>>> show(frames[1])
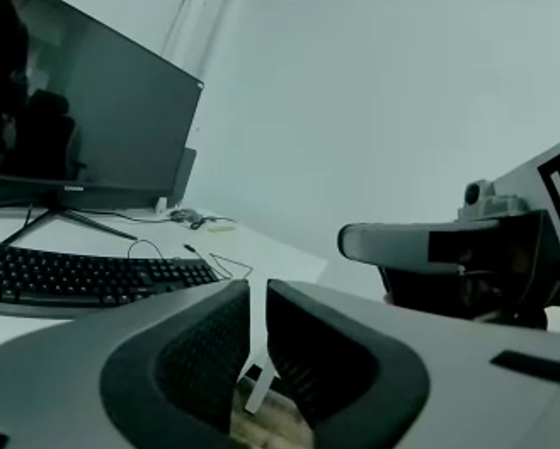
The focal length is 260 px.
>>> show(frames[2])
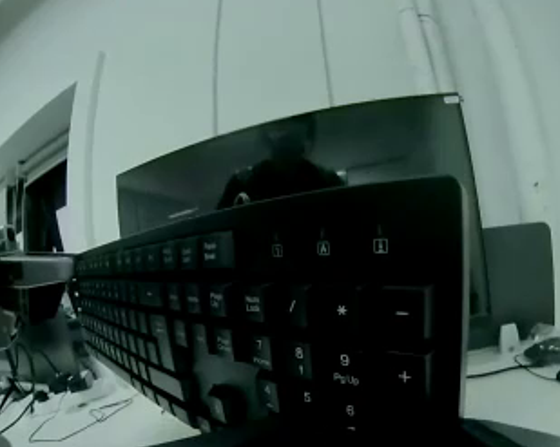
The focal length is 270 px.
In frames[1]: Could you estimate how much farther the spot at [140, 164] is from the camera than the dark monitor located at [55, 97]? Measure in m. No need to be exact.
0.26 m.

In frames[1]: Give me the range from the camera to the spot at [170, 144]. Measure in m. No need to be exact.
0.67 m.

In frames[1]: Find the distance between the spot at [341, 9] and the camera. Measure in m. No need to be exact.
0.86 m.

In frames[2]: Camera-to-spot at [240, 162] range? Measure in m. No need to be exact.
0.46 m.

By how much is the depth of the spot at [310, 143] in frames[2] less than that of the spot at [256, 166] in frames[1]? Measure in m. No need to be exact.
0.65 m.

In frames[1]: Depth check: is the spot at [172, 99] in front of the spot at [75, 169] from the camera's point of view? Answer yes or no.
No.

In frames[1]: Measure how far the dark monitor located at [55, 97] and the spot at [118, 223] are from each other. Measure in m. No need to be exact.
0.39 m.

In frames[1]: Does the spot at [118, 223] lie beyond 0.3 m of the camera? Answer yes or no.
Yes.

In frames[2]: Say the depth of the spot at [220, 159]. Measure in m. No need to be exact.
0.48 m.

